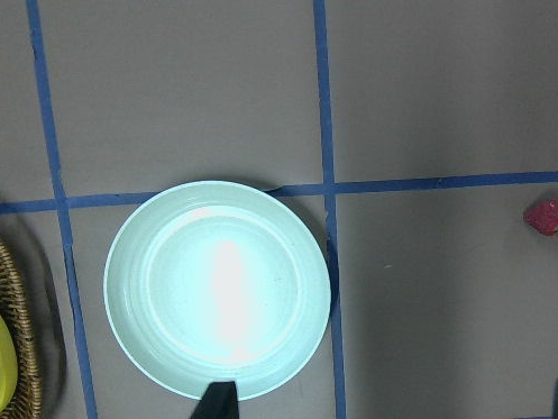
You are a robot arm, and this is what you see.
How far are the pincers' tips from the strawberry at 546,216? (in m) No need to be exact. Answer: 0.34 m
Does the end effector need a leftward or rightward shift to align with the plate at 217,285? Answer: left
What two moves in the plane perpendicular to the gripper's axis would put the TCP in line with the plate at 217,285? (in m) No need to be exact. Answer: left 0.15 m, down 0.04 m
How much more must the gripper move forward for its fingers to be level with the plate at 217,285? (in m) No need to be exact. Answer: 0.31 m
